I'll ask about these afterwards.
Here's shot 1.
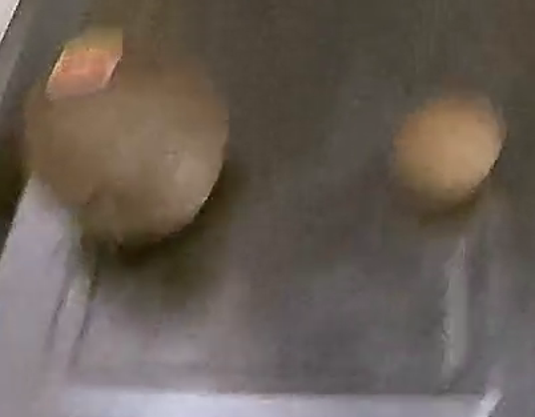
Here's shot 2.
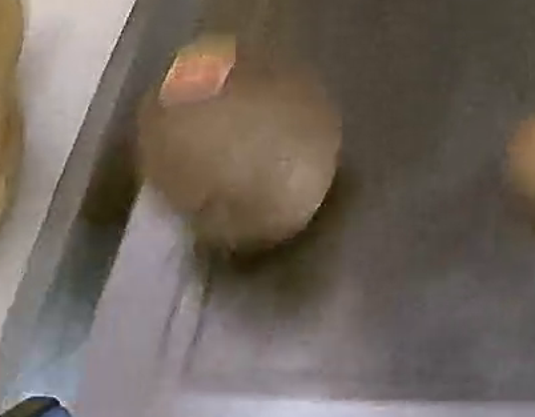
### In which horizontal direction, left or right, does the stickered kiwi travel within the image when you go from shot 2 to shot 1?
left

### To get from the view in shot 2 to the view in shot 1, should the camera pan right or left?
right

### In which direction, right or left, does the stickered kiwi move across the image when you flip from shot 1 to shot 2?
right

